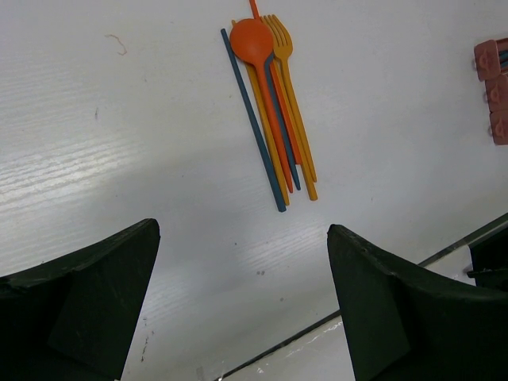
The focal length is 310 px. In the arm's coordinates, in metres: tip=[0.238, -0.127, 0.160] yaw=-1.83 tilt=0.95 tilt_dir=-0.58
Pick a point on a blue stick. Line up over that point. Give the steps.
Blue stick: at (268, 166)
Where the gripper would land: (182, 211)
Gap right in the picture ~ 0.086 m
Gap up in the picture ~ 0.046 m
Picture right, in the arm's axes = (cos(yaw), sin(yaw)) = (cos(-1.83), sin(-1.83)) = (-0.256, -0.967)
Picture up, in the arm's axes = (-sin(yaw), cos(yaw)) = (0.967, -0.256)
Move = gap right * picture right + gap up * picture up = 0.086 * (-0.256, -0.967) + 0.046 * (0.967, -0.256) = (0.022, -0.095) m
Goal = tip + move = (0.238, -0.127) + (0.022, -0.095) = (0.260, -0.222) m
Distance to move = sqrt(0.022**2 + (-0.095)**2) = 0.098 m
Already lined up (within 0.02 m)? 0.098 >= 0.02, so no
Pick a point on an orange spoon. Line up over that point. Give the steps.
Orange spoon: at (251, 39)
Where the gripper would land: (182, 211)
Gap right in the picture ~ 0.058 m
Gap up in the picture ~ 0.162 m
Picture right, in the arm's axes = (cos(yaw), sin(yaw)) = (cos(-1.83), sin(-1.83)) = (-0.256, -0.967)
Picture up, in the arm's axes = (-sin(yaw), cos(yaw)) = (0.967, -0.256)
Move = gap right * picture right + gap up * picture up = 0.058 * (-0.256, -0.967) + 0.162 * (0.967, -0.256) = (0.142, -0.098) m
Goal = tip + move = (0.238, -0.127) + (0.142, -0.098) = (0.380, -0.225) m
Distance to move = sqrt(0.142**2 + (-0.098)**2) = 0.173 m
Already lined up (within 0.02 m)? 0.173 >= 0.02, so no
